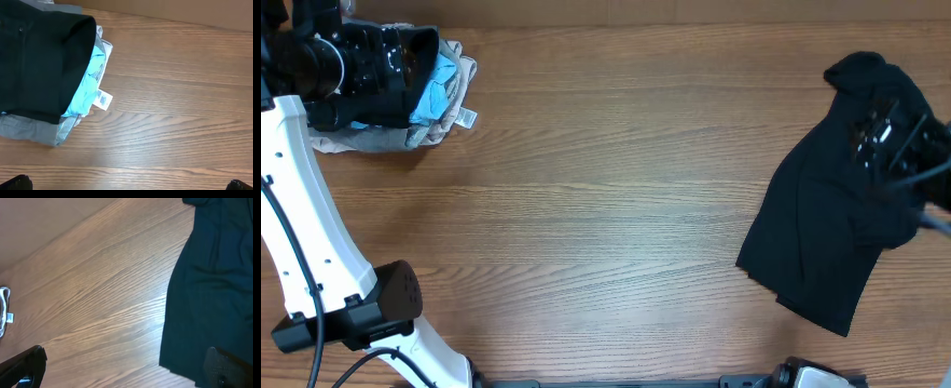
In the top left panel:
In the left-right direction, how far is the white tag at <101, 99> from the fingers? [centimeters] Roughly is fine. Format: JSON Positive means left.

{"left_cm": 6}

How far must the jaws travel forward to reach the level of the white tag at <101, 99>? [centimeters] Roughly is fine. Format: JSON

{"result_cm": 36}

